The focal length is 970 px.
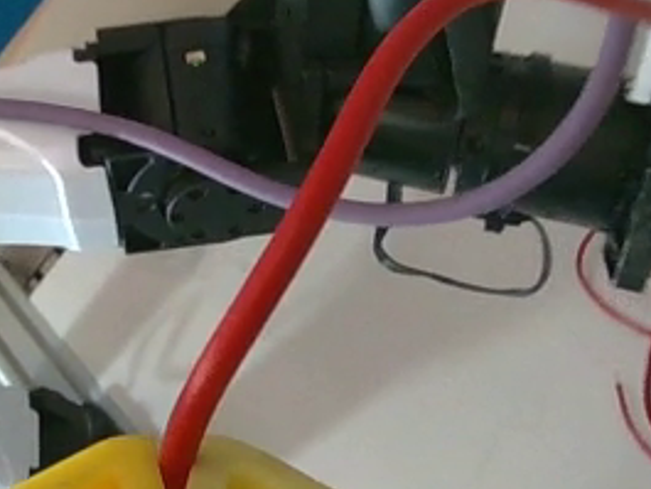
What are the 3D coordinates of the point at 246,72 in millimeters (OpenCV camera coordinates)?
(-27, -60, 334)

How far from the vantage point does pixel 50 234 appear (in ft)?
1.107

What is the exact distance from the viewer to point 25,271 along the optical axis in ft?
2.846

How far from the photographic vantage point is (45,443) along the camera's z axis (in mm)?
552

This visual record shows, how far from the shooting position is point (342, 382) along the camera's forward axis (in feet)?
2.089

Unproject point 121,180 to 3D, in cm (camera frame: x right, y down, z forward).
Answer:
(-6.9, -2.2, 32.2)

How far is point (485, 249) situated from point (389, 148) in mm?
298

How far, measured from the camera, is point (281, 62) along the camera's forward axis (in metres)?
0.329

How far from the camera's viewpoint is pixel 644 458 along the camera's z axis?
0.534 metres

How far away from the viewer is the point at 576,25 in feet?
2.179

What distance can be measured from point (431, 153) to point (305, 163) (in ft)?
0.145

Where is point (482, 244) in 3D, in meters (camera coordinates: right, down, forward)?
(0.096, -0.001, 0.630)

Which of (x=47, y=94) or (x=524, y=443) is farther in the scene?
(x=524, y=443)

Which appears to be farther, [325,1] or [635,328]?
[635,328]

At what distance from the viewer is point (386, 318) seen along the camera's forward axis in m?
0.642

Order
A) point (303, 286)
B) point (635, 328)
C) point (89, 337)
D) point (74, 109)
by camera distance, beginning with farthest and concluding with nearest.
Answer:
point (89, 337), point (303, 286), point (635, 328), point (74, 109)

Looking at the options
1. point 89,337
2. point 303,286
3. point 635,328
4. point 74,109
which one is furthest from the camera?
point 89,337

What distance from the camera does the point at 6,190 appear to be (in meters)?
0.319

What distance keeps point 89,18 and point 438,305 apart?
40.5 centimetres

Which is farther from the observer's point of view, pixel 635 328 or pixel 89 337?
pixel 89 337

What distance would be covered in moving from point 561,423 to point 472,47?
309mm

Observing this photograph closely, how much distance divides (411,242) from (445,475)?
0.153 metres

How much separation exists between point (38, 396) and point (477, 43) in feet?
1.197
